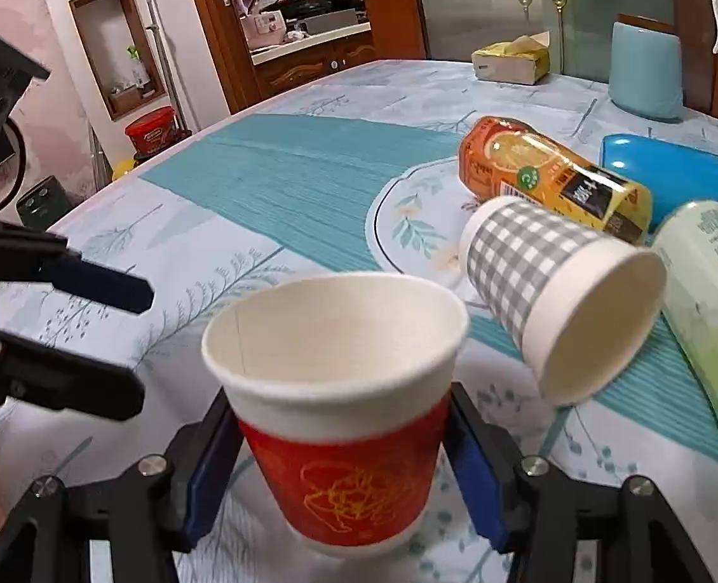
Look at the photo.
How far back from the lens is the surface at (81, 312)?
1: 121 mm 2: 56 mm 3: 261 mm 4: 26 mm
3
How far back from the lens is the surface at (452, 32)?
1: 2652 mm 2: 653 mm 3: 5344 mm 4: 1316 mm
2
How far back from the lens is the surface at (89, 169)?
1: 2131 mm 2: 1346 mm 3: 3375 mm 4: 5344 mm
2
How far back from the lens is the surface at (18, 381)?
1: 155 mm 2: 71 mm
2
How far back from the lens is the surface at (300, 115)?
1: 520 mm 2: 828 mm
1
